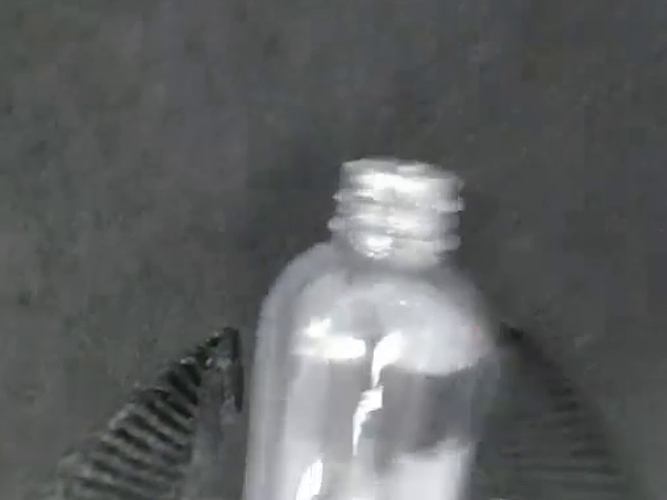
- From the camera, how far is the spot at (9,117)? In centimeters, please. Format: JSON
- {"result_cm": 10.6}
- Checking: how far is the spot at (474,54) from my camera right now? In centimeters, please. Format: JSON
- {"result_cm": 11.4}
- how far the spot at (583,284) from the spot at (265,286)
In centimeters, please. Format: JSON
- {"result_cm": 6.9}
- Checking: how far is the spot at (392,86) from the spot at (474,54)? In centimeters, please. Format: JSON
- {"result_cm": 1.6}
